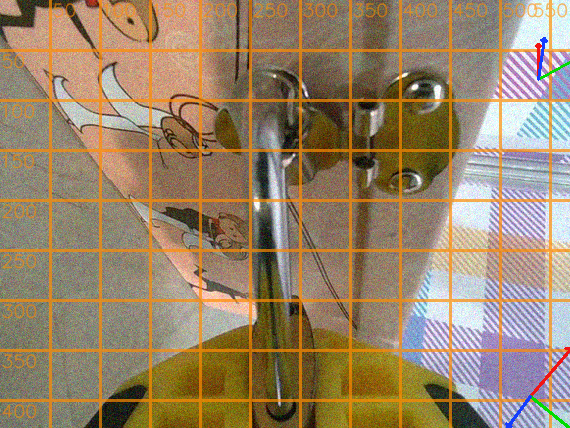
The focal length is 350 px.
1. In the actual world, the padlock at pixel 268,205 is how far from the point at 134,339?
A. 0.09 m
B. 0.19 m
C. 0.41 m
A
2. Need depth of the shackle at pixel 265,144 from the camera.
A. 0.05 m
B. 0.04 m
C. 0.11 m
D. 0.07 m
A
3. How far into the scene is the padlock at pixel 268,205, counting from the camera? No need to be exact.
0.05 m
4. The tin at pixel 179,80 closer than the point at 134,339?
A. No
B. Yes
B
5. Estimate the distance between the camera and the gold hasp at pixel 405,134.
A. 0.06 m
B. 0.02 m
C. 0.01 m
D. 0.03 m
A
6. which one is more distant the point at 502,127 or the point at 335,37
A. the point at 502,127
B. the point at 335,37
A
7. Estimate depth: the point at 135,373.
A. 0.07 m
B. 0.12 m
B
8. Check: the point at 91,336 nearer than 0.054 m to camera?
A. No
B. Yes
A
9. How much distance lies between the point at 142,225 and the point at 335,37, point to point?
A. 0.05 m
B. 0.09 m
B
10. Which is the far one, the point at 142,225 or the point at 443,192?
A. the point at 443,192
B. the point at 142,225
B
